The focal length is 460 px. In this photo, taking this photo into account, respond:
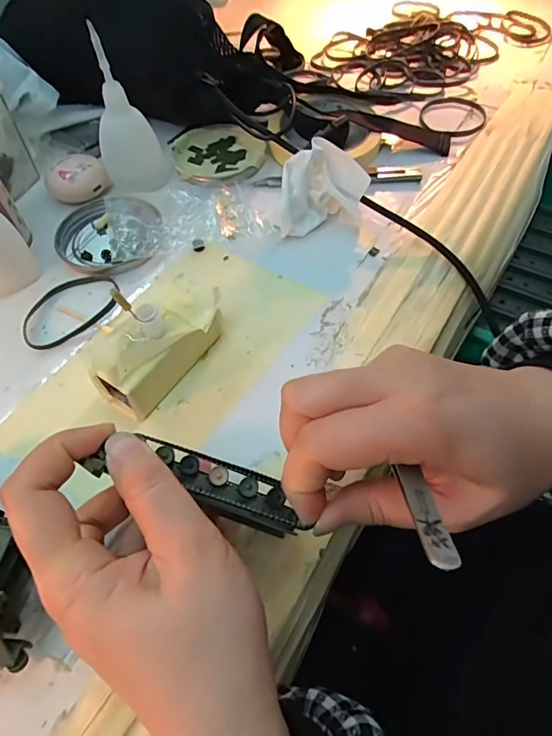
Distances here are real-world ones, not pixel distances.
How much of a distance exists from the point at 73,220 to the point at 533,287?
1.845 ft

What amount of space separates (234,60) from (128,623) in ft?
1.417

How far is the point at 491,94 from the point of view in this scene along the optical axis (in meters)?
0.451

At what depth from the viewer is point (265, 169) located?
16.07 inches

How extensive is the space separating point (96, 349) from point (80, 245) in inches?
5.54

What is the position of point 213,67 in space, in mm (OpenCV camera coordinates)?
(-54, -263, 399)

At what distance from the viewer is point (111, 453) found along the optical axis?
183 millimetres

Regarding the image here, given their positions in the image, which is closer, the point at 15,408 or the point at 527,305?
the point at 15,408

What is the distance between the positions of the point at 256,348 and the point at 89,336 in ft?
0.365

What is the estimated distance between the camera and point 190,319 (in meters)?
0.265

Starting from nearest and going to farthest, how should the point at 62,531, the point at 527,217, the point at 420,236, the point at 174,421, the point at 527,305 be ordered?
1. the point at 62,531
2. the point at 174,421
3. the point at 420,236
4. the point at 527,217
5. the point at 527,305

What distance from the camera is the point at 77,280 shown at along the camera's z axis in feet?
1.073

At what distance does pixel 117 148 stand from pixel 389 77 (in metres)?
0.292

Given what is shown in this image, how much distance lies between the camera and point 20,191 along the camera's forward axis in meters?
0.388

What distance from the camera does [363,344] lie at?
0.949ft

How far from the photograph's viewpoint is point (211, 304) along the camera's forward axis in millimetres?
270

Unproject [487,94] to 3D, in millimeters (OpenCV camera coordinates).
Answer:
(209, -272, 453)

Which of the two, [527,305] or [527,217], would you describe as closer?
[527,217]

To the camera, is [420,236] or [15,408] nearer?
[15,408]

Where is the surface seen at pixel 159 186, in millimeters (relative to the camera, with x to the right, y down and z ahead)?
(-98, -152, 383)

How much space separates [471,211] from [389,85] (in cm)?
20.9

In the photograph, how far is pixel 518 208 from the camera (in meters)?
0.359

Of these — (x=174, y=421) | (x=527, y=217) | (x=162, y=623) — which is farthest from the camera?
(x=527, y=217)
